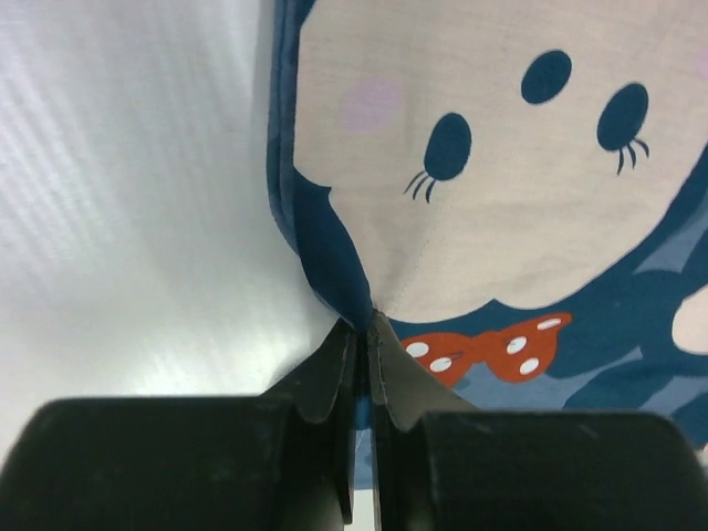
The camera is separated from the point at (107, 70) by 83 millimeters.
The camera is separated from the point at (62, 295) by 111 millimeters.
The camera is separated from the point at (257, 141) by 99 millimeters.
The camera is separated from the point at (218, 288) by 122 millimeters.
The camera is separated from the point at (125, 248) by 107 millimeters.
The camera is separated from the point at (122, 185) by 98 millimeters.
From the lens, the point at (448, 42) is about 99 millimeters away.
